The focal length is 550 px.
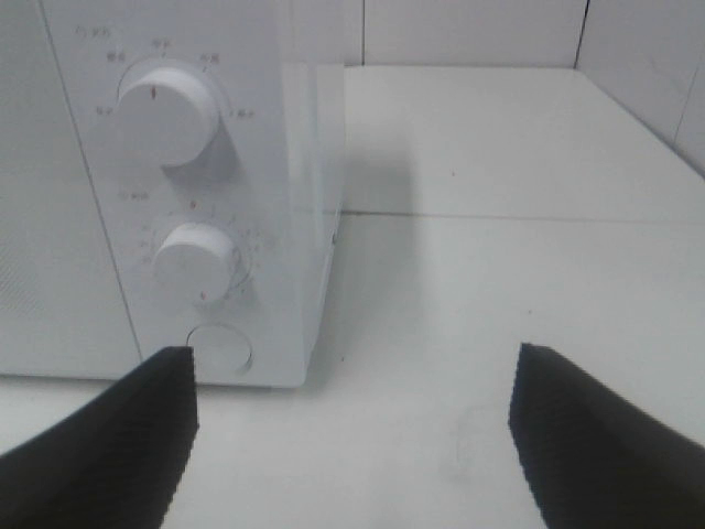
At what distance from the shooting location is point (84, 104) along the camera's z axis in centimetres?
23.8

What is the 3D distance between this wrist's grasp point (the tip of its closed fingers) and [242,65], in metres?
0.153

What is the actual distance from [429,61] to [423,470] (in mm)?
864

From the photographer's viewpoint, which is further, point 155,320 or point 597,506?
point 155,320

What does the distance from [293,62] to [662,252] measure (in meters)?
0.401

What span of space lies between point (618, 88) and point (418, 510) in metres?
0.767

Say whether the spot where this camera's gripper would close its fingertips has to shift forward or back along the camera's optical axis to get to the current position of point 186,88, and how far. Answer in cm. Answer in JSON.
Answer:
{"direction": "forward", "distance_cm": 9.7}

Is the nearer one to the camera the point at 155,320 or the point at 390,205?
the point at 155,320

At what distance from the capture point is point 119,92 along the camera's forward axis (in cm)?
23.3

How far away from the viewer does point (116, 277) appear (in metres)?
0.286

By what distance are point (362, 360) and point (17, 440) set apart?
205mm

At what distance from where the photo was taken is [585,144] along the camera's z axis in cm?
71.5

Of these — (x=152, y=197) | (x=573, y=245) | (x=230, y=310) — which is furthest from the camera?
(x=573, y=245)

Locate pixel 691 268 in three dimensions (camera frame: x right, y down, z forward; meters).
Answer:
(0.288, 0.022, 0.474)

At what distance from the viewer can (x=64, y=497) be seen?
6.8 cm

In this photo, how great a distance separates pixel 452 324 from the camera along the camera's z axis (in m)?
0.402

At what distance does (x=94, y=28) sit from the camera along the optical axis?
221 millimetres

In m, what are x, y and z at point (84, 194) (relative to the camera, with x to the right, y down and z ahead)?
(-0.127, -0.023, 0.262)

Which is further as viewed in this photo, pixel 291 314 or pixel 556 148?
pixel 556 148

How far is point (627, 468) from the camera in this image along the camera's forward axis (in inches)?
3.03

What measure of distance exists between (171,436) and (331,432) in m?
0.224

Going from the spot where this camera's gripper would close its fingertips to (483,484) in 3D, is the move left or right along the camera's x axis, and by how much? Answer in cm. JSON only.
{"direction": "right", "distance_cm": 6.8}

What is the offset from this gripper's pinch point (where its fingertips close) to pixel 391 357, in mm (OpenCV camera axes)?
(26, 46, 251)

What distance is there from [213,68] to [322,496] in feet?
0.695

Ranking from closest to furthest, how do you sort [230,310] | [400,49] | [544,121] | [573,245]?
[230,310] < [573,245] < [544,121] < [400,49]

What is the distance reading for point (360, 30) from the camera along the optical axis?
3.285 ft

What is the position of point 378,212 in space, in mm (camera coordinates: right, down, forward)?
(26, -31, 552)
